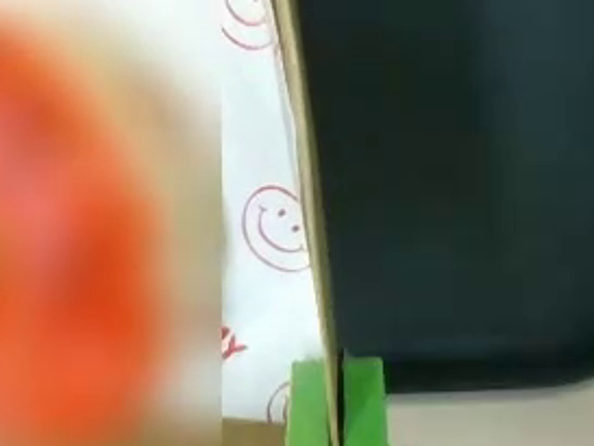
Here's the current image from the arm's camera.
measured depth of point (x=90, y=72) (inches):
5.5
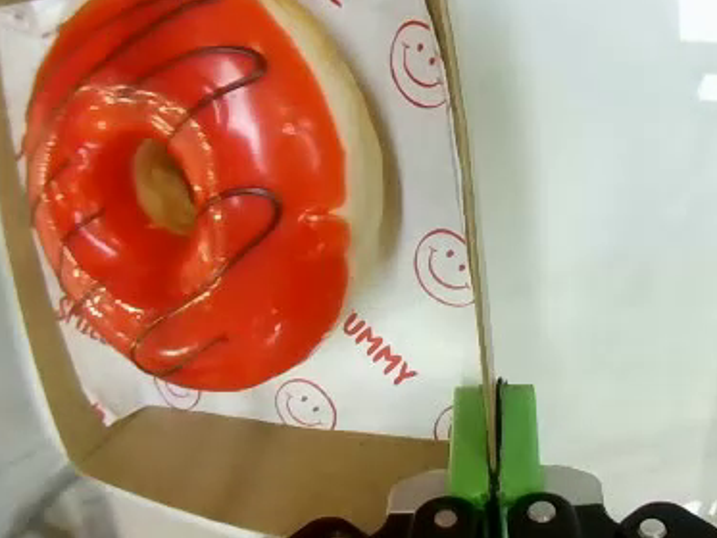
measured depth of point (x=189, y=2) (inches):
5.1
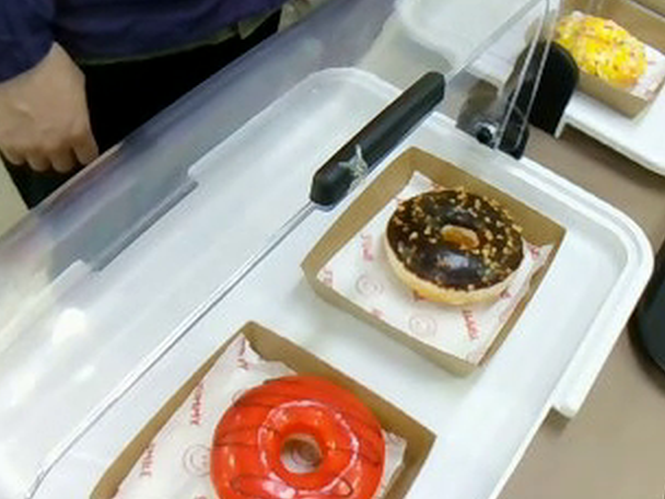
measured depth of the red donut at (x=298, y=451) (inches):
16.8
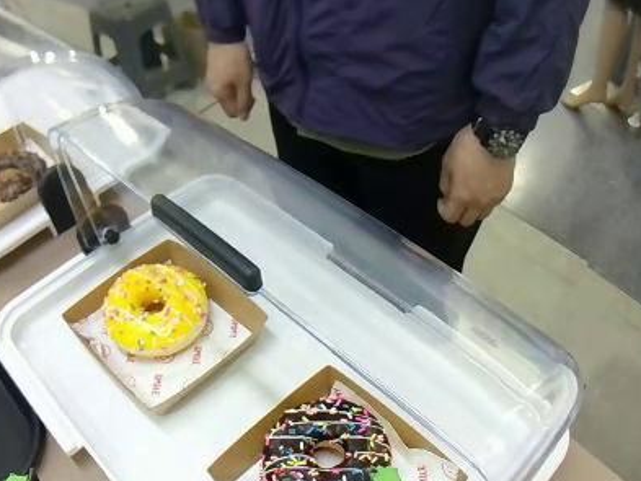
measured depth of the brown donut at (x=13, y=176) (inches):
25.4
